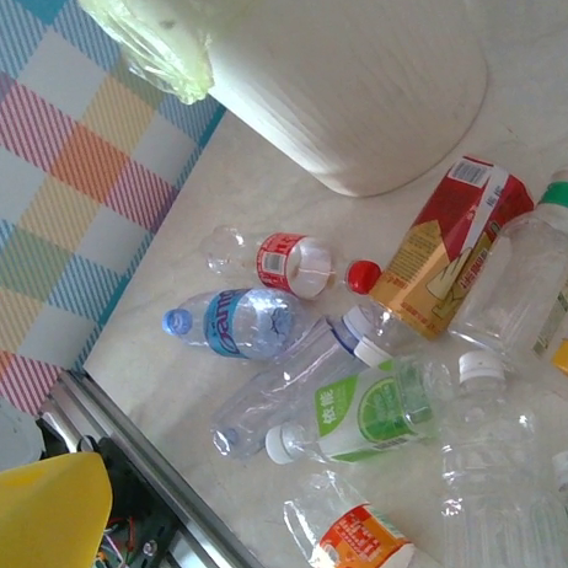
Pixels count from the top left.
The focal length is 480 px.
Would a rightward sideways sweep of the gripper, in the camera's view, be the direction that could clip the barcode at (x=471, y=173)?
yes
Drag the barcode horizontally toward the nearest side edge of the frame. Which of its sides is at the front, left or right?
right
